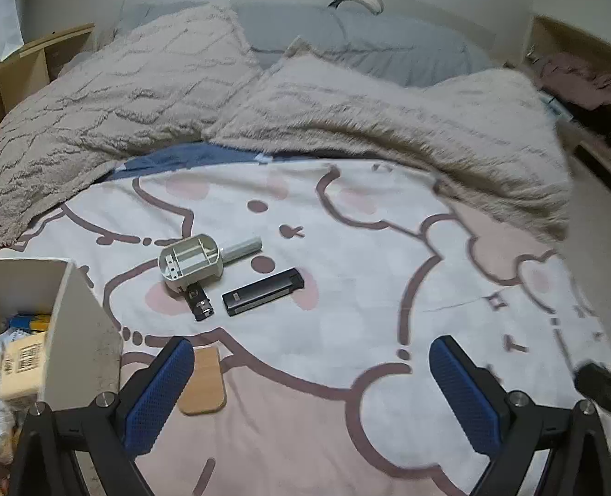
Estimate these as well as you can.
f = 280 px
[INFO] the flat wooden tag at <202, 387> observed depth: 19.5 cm
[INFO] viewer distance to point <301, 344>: 23.4 cm
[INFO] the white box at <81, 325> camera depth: 14.8 cm
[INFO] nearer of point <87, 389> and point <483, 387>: Point <483, 387>
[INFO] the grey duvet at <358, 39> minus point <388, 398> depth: 40.6 cm
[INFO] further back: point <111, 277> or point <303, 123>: Point <303, 123>
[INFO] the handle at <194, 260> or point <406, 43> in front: The handle at <194, 260>
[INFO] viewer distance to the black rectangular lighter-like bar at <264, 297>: 25.6 cm
